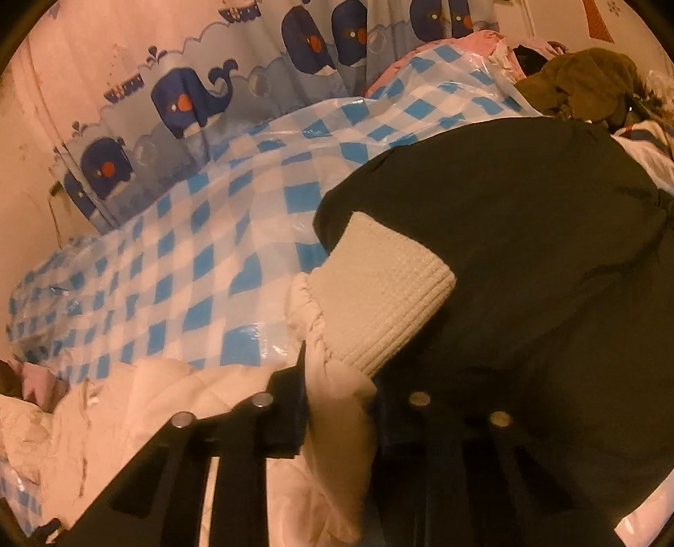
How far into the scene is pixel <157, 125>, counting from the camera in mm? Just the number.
619
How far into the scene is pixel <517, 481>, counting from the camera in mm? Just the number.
38
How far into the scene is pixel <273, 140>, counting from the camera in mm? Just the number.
570
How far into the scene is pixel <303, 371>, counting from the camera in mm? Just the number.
95
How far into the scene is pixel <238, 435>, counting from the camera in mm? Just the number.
60
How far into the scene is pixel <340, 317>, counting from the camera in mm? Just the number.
113
